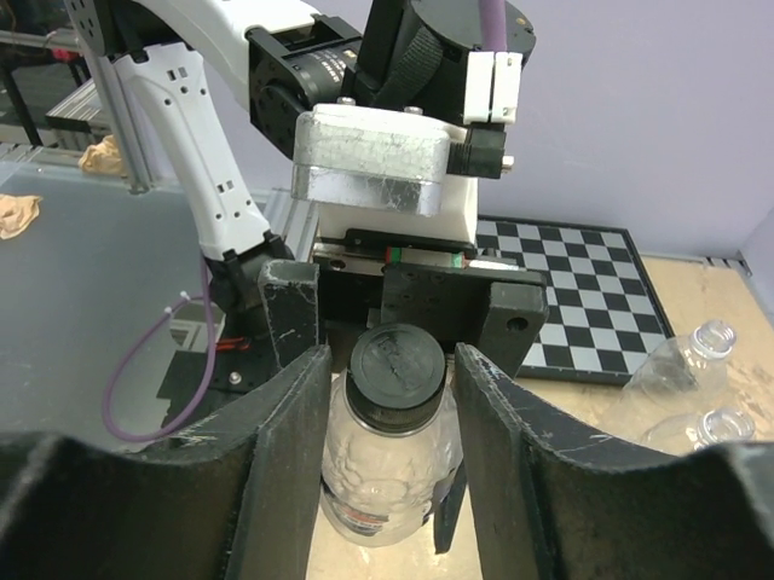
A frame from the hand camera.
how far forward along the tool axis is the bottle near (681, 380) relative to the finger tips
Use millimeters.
135
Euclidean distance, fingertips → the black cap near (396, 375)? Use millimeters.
8
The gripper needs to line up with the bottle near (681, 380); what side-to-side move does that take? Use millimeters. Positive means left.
-261
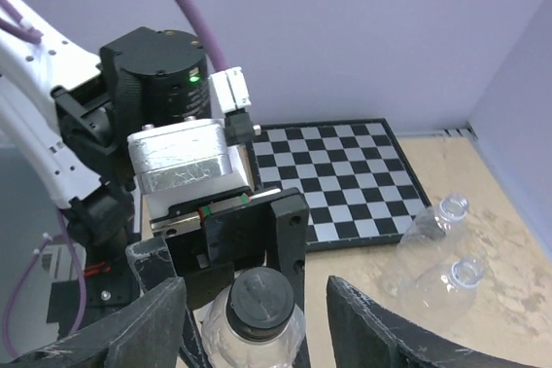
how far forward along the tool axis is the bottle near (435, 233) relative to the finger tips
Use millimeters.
230
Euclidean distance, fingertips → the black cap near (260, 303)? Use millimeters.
20
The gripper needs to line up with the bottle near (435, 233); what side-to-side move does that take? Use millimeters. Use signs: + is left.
-224
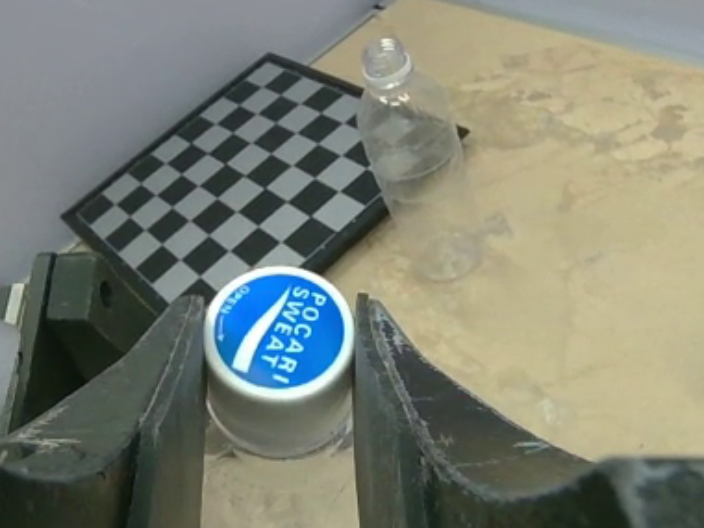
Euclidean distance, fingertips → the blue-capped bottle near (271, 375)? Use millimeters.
23
